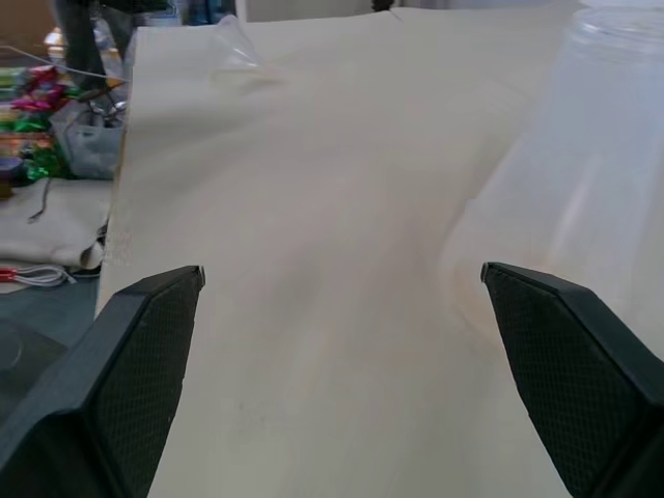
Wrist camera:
For the spot at (351, 281) and the spot at (101, 347), whose distance to the camera is larger?
Answer: the spot at (351, 281)
Can you tell if the spot at (588, 358) is more than 13 centimeters away from the camera? Write 1 for yes and 0 for no.
Answer: 0
what is distance between the spot at (288, 376) and the spot at (588, 358)
Answer: 13.6 centimeters
How far apart are the spot at (351, 281) and the spot at (119, 342) in real space, point to point?
Answer: 16.7 centimeters
Say which is more distant from the camera: the spot at (588, 297) or the spot at (288, 376).
Answer: the spot at (288, 376)
Which of the spot at (119, 342) and the spot at (131, 112) is at the front, depth-wise?
Answer: the spot at (119, 342)
How much is the distance from the spot at (588, 297) to the spot at (101, 347)?
Answer: 8.1 centimeters
